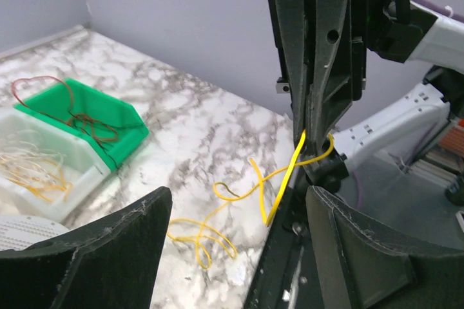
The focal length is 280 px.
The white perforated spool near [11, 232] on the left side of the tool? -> yes
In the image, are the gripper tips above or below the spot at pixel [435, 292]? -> above
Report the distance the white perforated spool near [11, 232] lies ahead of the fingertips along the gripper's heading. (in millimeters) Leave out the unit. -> 70
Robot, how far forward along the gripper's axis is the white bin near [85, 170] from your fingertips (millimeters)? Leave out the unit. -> 217
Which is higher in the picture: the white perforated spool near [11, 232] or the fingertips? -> the fingertips
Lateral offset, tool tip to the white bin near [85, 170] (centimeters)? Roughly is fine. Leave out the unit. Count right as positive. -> -29
